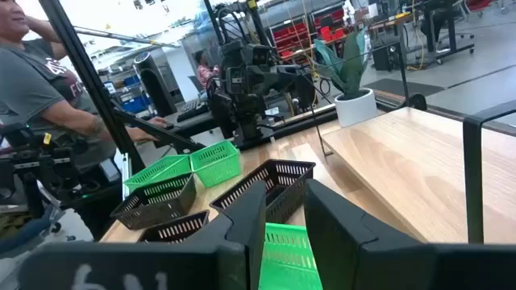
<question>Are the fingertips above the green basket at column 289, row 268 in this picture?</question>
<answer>yes</answer>
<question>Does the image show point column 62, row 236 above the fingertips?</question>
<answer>no</answer>
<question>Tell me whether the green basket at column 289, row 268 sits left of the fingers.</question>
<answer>no</answer>
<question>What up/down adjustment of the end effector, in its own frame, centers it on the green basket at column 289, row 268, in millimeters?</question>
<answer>down by 195 millimeters</answer>
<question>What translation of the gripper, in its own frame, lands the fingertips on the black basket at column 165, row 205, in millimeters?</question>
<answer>left by 188 millimeters; down by 216 millimeters; forward by 321 millimeters</answer>
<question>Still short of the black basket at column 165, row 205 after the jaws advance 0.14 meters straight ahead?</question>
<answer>yes</answer>
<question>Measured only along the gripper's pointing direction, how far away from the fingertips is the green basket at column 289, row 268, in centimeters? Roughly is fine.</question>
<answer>15 centimeters</answer>
